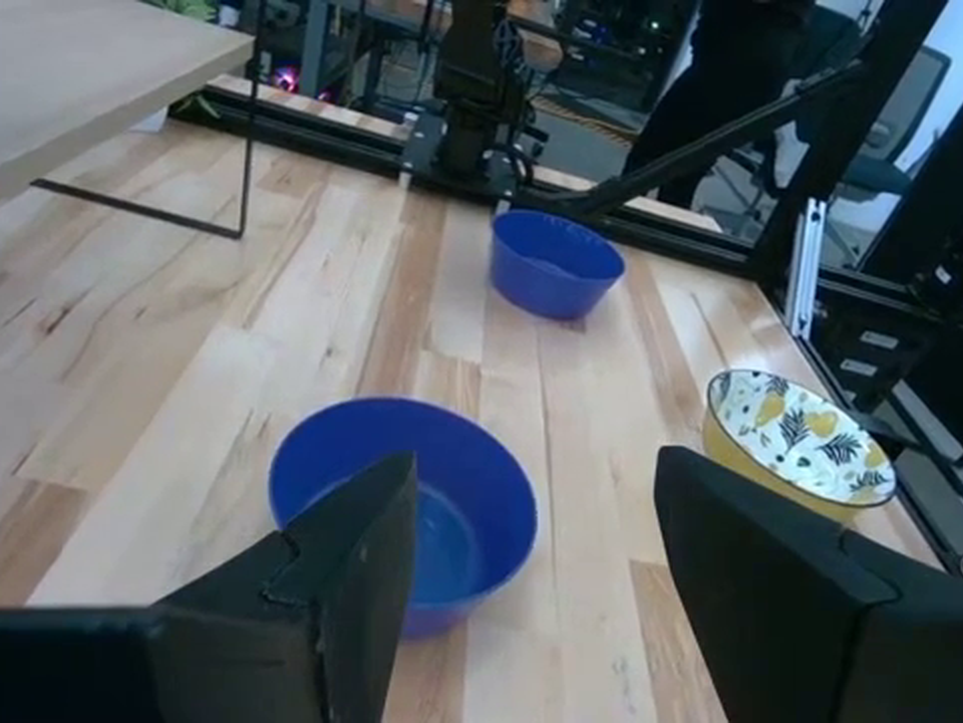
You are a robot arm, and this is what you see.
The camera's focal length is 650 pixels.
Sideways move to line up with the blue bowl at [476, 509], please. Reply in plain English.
The lateral move that lines the hand up with the blue bowl at [476, 509] is 0.6 in to the left.
